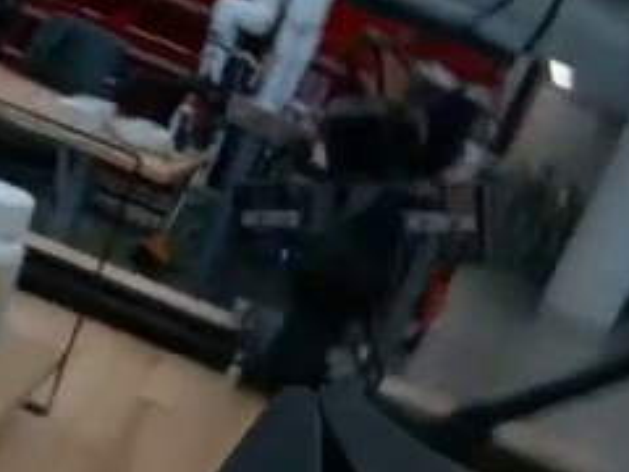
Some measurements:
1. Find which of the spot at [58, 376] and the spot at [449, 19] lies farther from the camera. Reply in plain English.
It's the spot at [449, 19].
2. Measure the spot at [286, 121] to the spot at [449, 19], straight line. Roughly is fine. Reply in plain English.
approx 2.4 metres
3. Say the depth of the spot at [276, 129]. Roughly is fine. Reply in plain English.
2.6 metres, roughly.
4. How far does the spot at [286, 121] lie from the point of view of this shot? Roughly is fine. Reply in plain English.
2.6 metres.
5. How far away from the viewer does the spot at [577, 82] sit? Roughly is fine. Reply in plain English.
I'd estimate 4.7 metres.
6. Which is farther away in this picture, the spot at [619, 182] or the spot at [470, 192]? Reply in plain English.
Looks like the spot at [619, 182].
